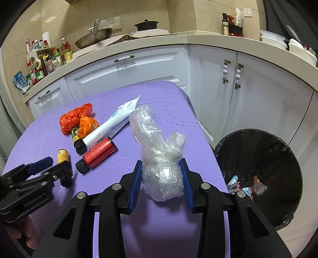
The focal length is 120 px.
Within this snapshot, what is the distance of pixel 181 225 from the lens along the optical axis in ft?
0.313

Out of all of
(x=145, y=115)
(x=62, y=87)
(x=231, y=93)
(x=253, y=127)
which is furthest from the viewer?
(x=62, y=87)

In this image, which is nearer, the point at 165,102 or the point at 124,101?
the point at 165,102

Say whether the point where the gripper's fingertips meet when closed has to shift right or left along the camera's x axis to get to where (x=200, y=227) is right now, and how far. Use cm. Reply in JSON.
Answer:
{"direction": "right", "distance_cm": 3.8}

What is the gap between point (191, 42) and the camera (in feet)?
1.855

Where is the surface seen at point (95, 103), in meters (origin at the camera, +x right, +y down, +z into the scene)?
(-0.198, -0.092, 0.324)

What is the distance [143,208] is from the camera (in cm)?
11.3

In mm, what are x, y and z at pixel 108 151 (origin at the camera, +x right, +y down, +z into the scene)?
(-74, 26, 161)

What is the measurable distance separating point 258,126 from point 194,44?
57.1 centimetres

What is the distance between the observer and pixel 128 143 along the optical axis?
0.185 meters

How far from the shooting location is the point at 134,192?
7.5 centimetres

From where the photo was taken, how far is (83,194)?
6.2 cm

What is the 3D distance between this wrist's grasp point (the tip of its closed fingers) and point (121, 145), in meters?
0.084

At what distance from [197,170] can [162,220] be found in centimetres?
7.2

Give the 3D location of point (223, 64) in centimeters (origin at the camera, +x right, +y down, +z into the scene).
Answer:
(28.7, -32.2, 44.5)

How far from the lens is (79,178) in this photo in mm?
146

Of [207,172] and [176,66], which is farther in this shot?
[176,66]

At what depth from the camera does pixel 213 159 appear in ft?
0.495

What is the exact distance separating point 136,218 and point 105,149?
100 mm

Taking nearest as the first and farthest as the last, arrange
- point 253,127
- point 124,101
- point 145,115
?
point 145,115, point 124,101, point 253,127

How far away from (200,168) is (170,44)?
2.400 ft

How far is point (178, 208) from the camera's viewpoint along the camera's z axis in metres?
0.110

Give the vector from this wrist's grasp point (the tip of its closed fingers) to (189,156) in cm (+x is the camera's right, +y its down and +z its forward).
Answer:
(3.7, -0.6, 2.9)

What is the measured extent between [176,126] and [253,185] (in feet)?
1.135

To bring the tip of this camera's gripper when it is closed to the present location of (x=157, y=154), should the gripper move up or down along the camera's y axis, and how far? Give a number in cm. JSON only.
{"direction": "up", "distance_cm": 1.9}

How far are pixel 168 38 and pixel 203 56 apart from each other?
0.772 ft

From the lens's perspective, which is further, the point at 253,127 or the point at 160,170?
the point at 253,127
